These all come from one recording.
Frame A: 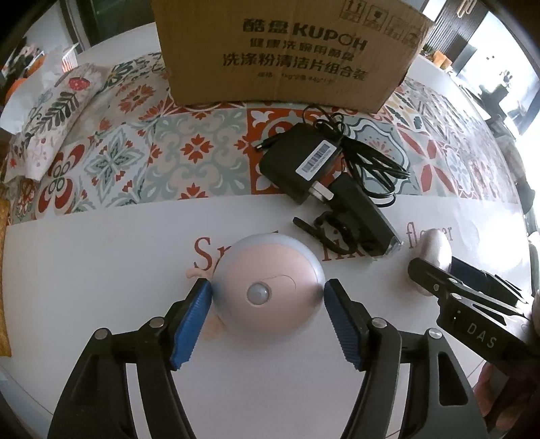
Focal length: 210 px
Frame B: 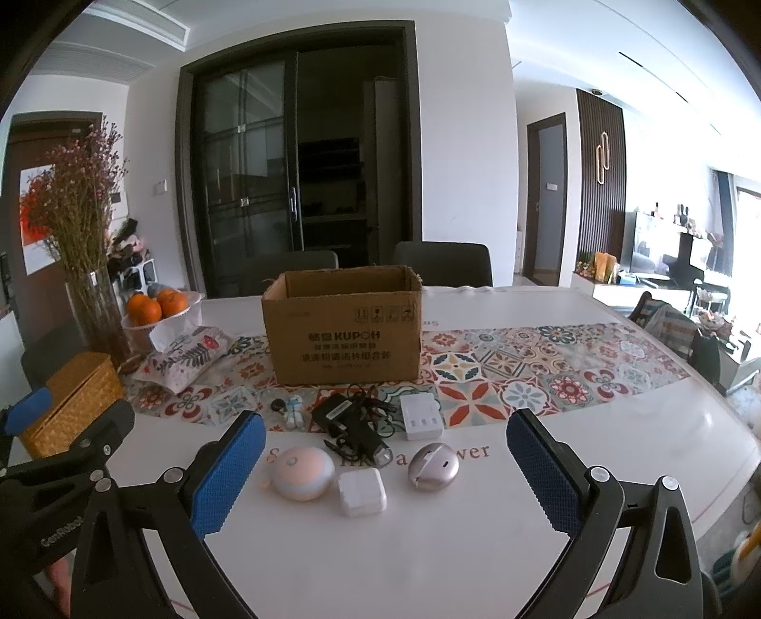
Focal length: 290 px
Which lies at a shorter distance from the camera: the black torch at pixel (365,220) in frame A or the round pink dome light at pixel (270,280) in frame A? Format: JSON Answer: {"answer": "round pink dome light"}
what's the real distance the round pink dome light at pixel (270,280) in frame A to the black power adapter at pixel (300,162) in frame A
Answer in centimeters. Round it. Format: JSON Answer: {"answer_cm": 8}
